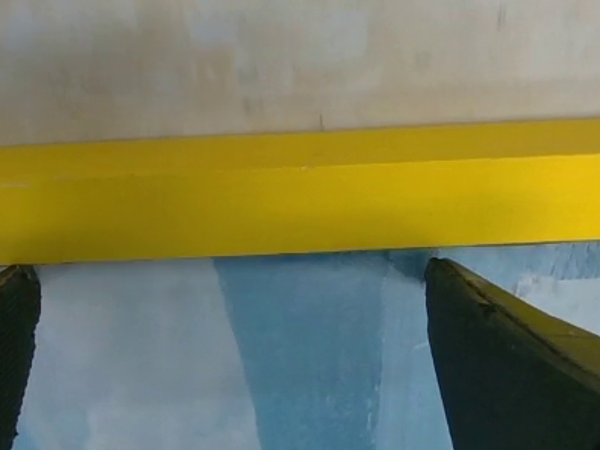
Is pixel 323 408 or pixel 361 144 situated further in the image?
pixel 323 408

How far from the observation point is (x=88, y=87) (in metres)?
0.129

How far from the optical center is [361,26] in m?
0.130

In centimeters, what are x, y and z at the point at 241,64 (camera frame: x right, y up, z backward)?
(-1.2, 3.2, -13.0)

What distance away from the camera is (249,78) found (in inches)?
5.20

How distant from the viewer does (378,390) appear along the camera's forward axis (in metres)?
0.168

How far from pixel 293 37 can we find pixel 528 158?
0.169ft

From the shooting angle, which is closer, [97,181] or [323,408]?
[97,181]

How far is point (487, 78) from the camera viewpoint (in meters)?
0.138

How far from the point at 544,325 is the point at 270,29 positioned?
74 millimetres

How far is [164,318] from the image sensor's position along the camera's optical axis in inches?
6.09

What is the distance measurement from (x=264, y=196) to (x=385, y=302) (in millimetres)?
44

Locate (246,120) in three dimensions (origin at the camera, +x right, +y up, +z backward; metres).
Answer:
(-0.012, 0.022, -0.136)

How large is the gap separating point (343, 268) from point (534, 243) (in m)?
0.041

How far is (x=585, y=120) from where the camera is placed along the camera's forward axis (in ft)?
0.470

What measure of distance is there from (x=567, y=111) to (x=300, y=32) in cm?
6.0

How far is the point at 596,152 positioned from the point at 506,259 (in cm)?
3.2

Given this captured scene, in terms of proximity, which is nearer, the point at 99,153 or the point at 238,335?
the point at 99,153

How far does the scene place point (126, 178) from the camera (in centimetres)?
12.6

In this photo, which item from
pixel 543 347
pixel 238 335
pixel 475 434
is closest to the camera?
pixel 543 347

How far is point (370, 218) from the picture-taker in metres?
0.136

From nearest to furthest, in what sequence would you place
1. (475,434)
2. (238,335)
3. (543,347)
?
(543,347)
(475,434)
(238,335)

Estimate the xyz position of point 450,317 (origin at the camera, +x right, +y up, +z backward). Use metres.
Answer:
(0.030, -0.018, -0.135)
